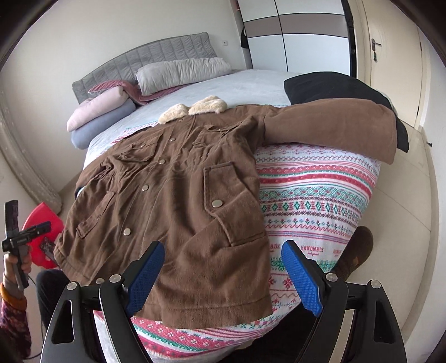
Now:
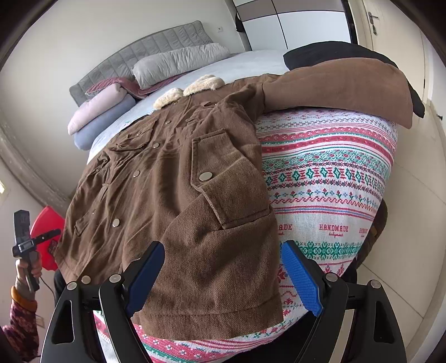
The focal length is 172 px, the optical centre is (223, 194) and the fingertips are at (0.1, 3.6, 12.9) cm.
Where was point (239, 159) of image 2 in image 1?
[243, 191]
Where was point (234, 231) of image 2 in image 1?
[239, 248]
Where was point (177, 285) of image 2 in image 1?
[196, 286]
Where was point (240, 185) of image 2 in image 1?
[245, 214]
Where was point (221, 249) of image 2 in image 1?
[230, 260]
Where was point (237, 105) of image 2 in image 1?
[242, 139]
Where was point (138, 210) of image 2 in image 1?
[152, 224]
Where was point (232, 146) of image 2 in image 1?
[237, 178]
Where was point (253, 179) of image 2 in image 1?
[254, 210]
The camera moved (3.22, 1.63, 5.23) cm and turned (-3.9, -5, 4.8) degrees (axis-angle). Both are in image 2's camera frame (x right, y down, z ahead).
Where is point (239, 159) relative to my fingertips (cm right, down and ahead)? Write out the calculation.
Match in image 1: (243, 191)
Lens distortion: small
With the camera's turn undone = (243, 191) rotated by (3.9, 5, -4.8) degrees = (258, 177)
Disparity in x = 258 - 239 = 19 px
Pixels from centre = 258 - 223 = 35 px
Depth = (focal length × move right - pixels from centre × move ahead) / disparity = (172 × 3.22 - 35 × 5.23) / 19 = (553.84 - 183.05) / 19 = 370.79 / 19 = 19.5 cm
Right of the camera = (x - centre x) × depth / focal length = (239 - 223) × 19.5 / 172 = 1.8 cm
Down from the camera = (y - centre y) × depth / focal length = (159 - 194) × 19.5 / 172 = -4.0 cm
From the fingertips = (right, down, depth) - fingertips = (1.8, -4.0, 19.5) - (0.1, 3.6, 12.9) = (1.7, -7.6, 6.6) cm
Between the fingers? no
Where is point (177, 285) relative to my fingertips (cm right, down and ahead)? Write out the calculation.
Match in image 1: (196, 286)
Lens distortion: too large to triangulate
Estimated depth ≈ 12.6 cm
Right of the camera ≈ -3.8 cm
Down from the camera ≈ 7.6 cm
From the fingertips = (right, down, depth) - fingertips = (-3.8, 7.6, 12.6) - (0.1, 3.6, 12.9) = (-3.9, 4.0, -0.3) cm
Between the fingers? no
